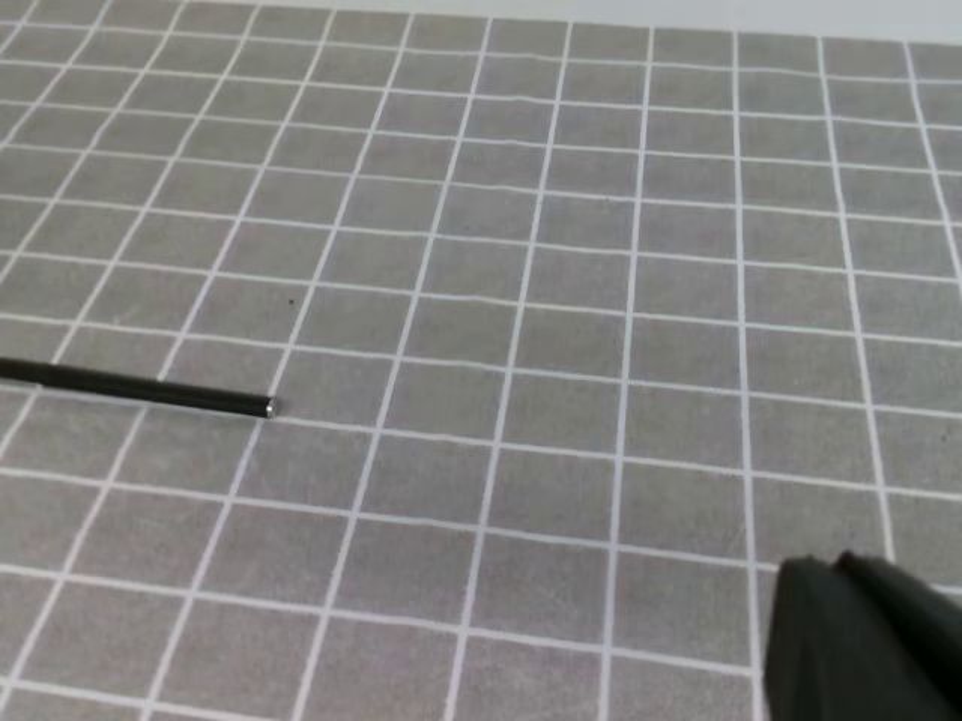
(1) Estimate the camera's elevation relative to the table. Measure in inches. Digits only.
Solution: 11.8
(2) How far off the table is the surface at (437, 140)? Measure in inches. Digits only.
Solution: 0.0
